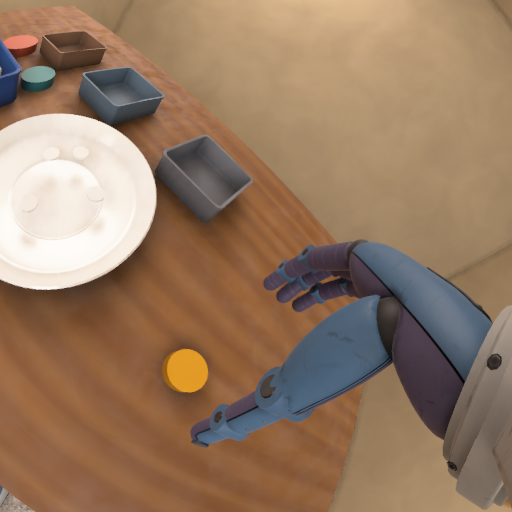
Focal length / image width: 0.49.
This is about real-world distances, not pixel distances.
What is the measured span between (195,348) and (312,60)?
176.5 centimetres

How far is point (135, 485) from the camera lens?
158mm

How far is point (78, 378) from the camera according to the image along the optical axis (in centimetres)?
18.3

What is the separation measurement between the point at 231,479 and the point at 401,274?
0.995 feet

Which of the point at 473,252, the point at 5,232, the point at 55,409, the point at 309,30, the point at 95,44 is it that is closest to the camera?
the point at 55,409

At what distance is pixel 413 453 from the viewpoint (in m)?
0.945

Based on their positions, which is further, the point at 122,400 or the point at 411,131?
the point at 411,131

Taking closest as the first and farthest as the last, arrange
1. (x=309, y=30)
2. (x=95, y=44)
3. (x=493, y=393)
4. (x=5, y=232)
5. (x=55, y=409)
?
(x=493, y=393) < (x=55, y=409) < (x=5, y=232) < (x=95, y=44) < (x=309, y=30)

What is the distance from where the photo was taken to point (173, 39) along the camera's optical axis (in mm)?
1451

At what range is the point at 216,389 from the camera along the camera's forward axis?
0.271m

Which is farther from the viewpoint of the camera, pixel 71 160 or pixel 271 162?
pixel 271 162

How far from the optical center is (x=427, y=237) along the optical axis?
165.7cm

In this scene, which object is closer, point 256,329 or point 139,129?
point 256,329

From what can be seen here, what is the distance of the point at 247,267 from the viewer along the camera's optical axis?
0.394m

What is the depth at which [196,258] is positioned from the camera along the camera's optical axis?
341 mm

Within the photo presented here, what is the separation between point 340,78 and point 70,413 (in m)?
1.862

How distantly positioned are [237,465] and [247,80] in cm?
199.0

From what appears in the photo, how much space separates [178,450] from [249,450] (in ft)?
0.309

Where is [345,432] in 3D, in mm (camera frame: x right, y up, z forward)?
(160, -316, 357)

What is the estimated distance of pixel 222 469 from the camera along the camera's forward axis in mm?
220

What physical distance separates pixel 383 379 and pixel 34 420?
79.55 inches

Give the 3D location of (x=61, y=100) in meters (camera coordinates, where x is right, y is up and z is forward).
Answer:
(-0.337, 0.269, 0.287)

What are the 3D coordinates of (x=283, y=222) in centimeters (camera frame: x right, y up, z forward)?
(5.6, 6.9, 51.4)
